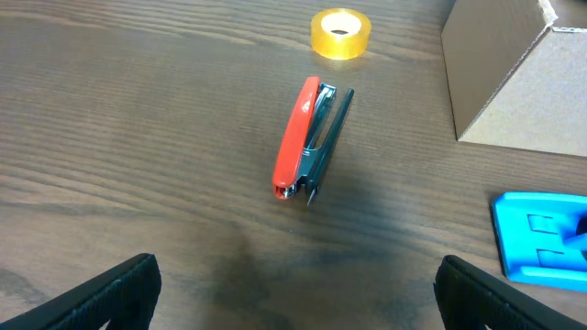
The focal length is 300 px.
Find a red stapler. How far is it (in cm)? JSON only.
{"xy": [303, 161], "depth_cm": 19.7}
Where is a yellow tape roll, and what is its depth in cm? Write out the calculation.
Location: (341, 26)
Opposite edges: (311, 33), (369, 33)
Size in pixels = 369 - 311 = 58 px
Physical size ≈ 5.2 cm
Distance = focal length * physical size / size in pixels = 300 * 5.2 / 58 = 26.9 cm
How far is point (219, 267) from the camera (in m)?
0.180
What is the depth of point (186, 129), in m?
0.233
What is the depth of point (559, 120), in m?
0.194
